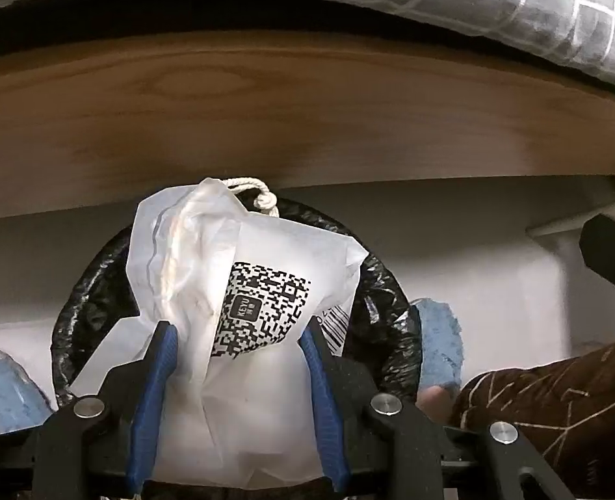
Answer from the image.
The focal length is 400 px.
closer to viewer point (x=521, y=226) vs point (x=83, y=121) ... point (x=83, y=121)
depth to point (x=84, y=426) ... 0.061 metres
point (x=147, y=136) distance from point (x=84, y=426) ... 0.177 metres
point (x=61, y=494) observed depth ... 0.045 metres
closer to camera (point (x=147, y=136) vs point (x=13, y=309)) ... point (x=147, y=136)
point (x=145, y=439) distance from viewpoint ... 0.069 metres
